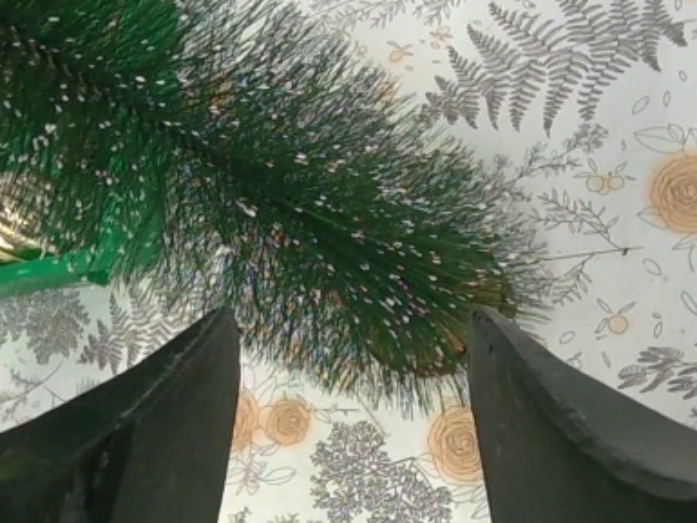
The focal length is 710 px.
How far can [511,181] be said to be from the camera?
398 millimetres

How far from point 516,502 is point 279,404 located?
326 millimetres

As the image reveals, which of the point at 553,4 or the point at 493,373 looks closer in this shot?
the point at 493,373

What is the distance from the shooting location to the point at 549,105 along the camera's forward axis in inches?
15.78

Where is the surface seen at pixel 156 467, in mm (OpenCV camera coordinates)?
(-25, 26, 92)

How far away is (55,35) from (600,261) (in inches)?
10.97

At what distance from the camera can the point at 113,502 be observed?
0.250 feet

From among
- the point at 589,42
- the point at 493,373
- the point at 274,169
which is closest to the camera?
the point at 493,373

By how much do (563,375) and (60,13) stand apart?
16.6 cm

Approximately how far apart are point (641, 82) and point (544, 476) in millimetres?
344

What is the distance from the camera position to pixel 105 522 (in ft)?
0.24

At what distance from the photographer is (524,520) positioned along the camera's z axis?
0.10 meters

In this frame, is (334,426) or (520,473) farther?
(334,426)

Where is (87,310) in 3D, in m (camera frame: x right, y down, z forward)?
(-0.187, 0.035, 0.510)

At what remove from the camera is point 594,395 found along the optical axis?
96 mm

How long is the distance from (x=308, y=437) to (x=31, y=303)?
26.1 cm

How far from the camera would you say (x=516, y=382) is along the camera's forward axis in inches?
4.10

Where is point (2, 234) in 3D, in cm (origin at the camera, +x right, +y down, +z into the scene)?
(-23.0, -1.8, 47.2)

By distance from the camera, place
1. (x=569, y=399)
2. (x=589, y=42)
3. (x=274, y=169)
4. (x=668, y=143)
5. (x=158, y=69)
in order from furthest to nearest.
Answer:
(x=589, y=42)
(x=668, y=143)
(x=274, y=169)
(x=158, y=69)
(x=569, y=399)

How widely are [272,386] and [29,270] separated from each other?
0.18 m

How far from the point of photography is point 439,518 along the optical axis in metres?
0.36

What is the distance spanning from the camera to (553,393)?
0.315ft
